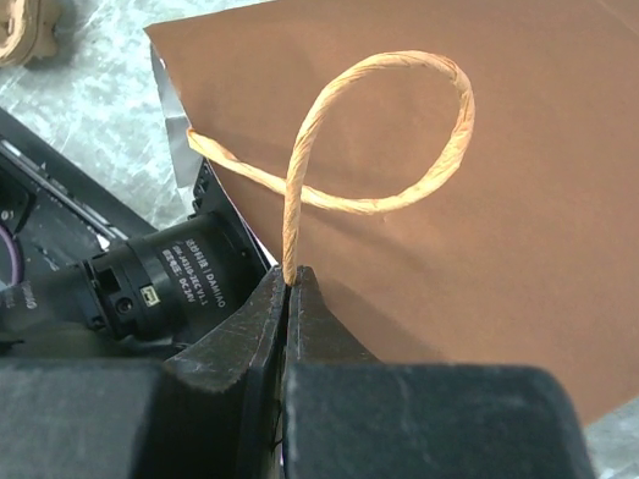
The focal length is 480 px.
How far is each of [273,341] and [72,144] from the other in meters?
0.531

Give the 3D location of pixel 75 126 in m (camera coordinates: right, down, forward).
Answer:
(-0.276, -0.127, 0.527)

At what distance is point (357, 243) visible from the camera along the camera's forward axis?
167 millimetres

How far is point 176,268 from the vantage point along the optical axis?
0.179m

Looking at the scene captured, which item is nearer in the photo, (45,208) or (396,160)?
(396,160)

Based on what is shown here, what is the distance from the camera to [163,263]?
179 mm

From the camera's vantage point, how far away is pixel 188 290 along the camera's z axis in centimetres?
17.8

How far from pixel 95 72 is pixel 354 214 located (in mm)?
465

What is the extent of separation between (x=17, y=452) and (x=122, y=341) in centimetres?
14.9

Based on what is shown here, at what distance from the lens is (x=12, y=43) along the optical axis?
470 millimetres

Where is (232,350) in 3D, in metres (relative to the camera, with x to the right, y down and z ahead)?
(-0.015, 0.019, 0.083)

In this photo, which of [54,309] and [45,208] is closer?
[54,309]

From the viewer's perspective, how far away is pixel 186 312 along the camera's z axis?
0.580 feet

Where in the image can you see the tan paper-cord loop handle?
(386,132)

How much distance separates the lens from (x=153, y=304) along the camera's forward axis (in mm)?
173

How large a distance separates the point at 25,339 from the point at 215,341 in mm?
82

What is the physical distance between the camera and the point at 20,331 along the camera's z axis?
0.147 m
